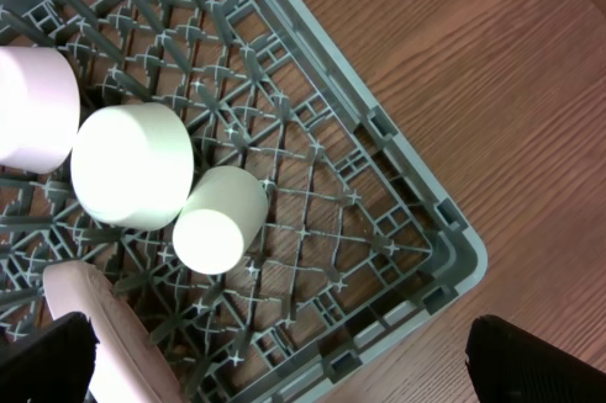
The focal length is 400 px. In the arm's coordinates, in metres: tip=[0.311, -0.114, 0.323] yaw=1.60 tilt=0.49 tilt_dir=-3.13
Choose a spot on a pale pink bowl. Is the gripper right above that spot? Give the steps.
Pale pink bowl: at (19, 90)
Spot straight below the gripper: (279, 241)
Gap right in the picture ≈ -0.213 m
Gap up in the picture ≈ 0.127 m
Picture right, in the arm's axes = (cos(yaw), sin(yaw)) = (cos(1.60), sin(1.60)) = (-0.029, 1.000)
Picture up, in the arm's axes = (-sin(yaw), cos(yaw)) = (-1.000, -0.029)
Move = gap right × picture right + gap up × picture up = -0.213 × (-0.029, 1.000) + 0.127 × (-1.000, -0.029) = (-0.121, -0.217) m
Target = tip + move = (0.311, -0.114) + (-0.121, -0.217) = (0.190, -0.331) m
Distance to move = √((-0.121)² + (-0.217)²) = 0.248 m
Lined up (within 0.02 m)? 0.248 ≥ 0.02, so no
